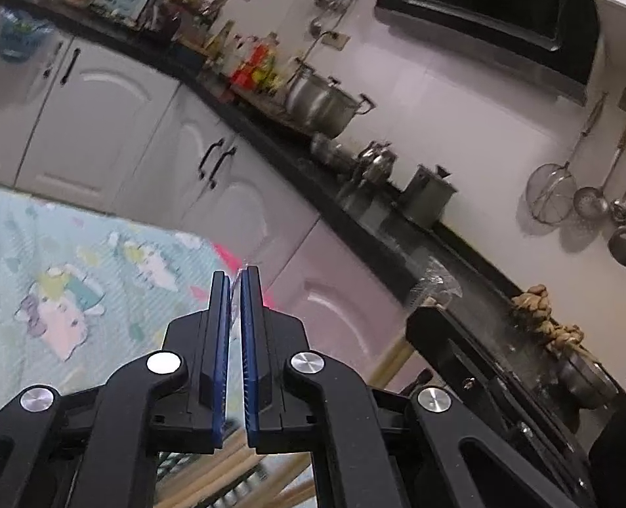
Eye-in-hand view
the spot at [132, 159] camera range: 131.3cm.
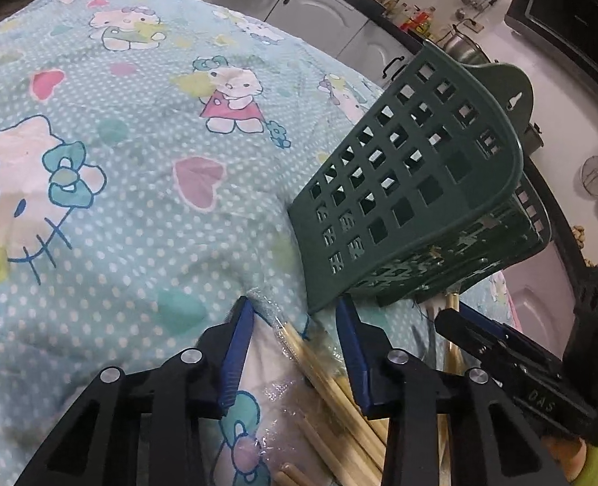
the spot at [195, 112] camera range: 15.8cm.
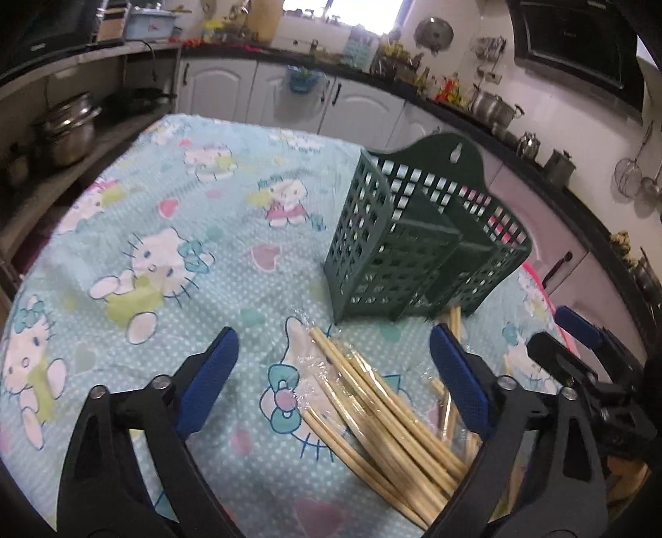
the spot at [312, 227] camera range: 28.9cm.
